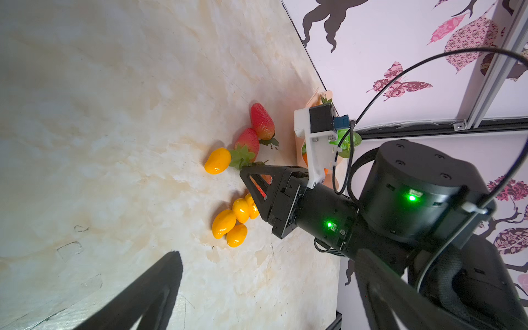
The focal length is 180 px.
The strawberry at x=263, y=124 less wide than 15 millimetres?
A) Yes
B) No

B

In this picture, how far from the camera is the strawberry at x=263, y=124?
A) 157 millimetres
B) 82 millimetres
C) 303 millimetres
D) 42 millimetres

C

